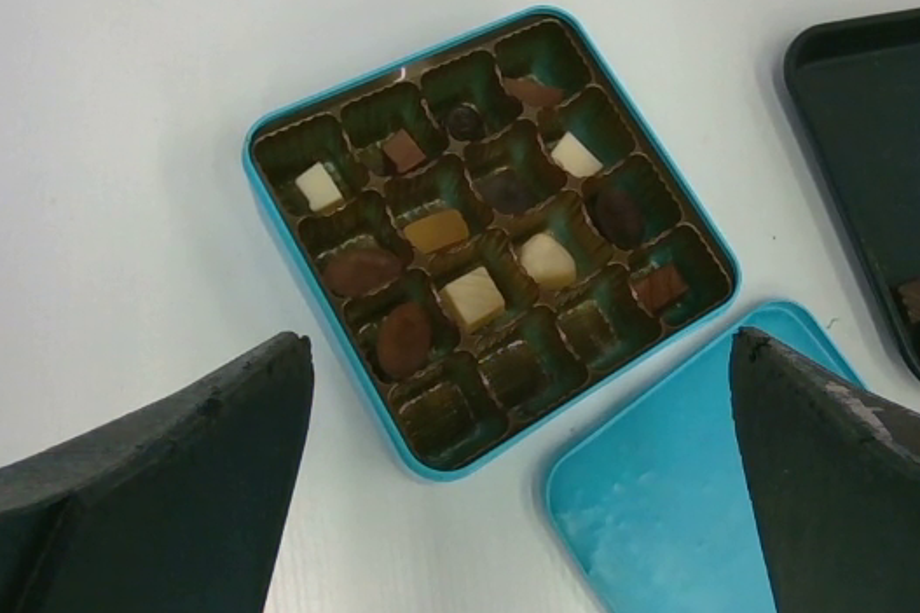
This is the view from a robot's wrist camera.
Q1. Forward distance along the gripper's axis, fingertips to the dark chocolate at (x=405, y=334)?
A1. 11.2 cm

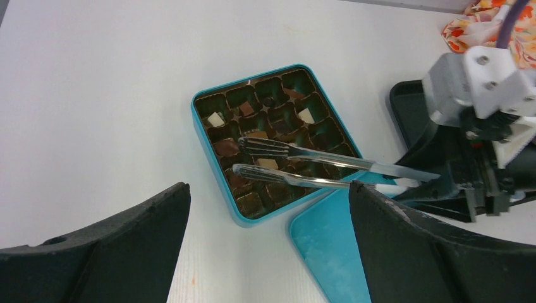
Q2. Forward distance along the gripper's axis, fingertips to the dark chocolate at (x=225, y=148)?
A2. 15.9 cm

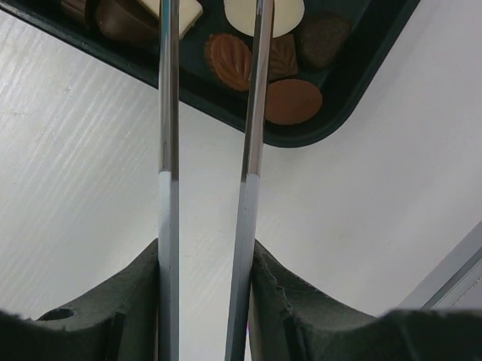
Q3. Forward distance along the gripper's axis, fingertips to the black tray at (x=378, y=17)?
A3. 11.7 cm

